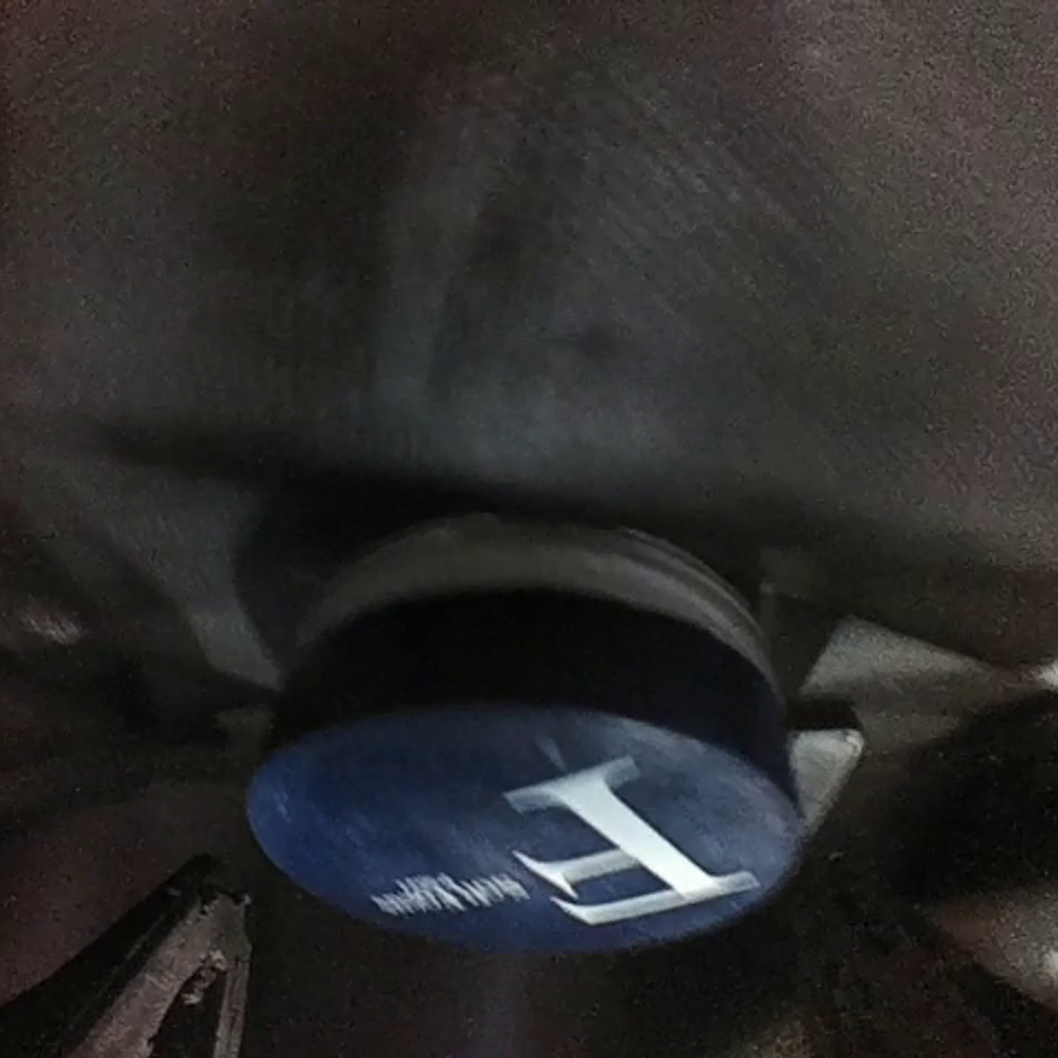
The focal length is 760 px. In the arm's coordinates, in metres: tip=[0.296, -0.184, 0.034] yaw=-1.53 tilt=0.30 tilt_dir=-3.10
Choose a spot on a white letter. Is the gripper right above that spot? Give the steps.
White letter: pixel (635, 836)
Where the gripper would land: (525, 907)
Error right in the image ≈ 0.011 m
Error up in the image ≈ 0.029 m
Image right, in the arm's axes = (cos(yaw), sin(yaw)) = (cos(-1.53), sin(-1.53)) = (0.041, -0.999)
Image up, in the arm's axes = (-sin(yaw), cos(yaw)) = (0.999, 0.041)
Move = error right · image right + error up · image up = 0.011 · (0.041, -0.999) + 0.029 · (0.999, 0.041) = (0.029, -0.010) m
New position = tip + move = (0.296, -0.184) + (0.029, -0.010) = (0.325, -0.194) m
Distance to move = √(0.029² + (-0.010)²) = 0.031 m
Lined up (within 0.02 m)? 0.031 ≥ 0.02, so no
